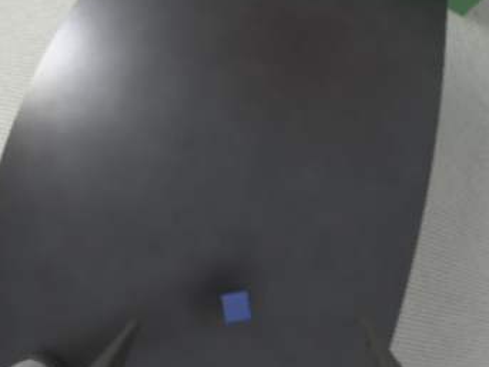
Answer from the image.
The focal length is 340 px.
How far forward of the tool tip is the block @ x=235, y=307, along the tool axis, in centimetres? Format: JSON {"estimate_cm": 18.7}
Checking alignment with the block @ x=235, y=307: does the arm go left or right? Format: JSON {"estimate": "left"}
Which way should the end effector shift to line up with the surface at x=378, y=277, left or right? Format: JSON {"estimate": "right"}
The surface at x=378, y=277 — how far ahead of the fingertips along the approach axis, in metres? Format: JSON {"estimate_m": 0.251}
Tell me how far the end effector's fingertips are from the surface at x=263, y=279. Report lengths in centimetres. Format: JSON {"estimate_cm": 26.3}
